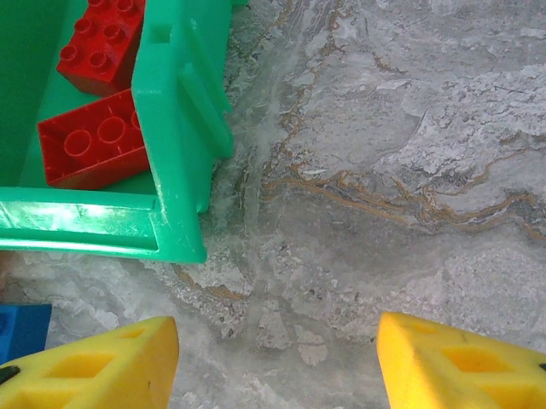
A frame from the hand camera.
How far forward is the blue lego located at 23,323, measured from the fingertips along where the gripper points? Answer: Close to 1.4 inches.
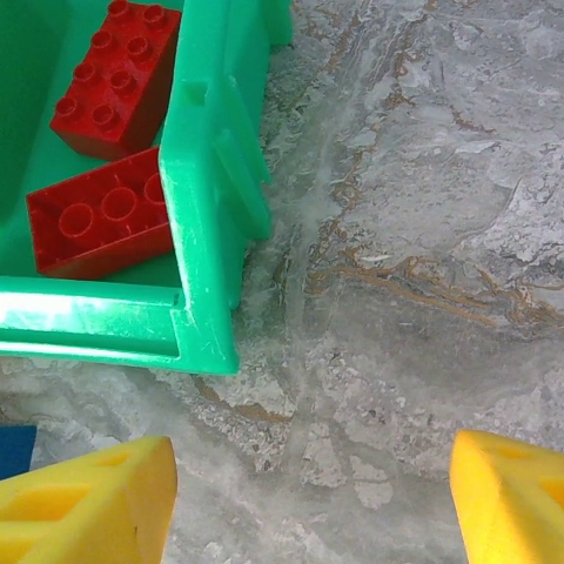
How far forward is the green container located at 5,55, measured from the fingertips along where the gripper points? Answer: Close to 5.3 inches.
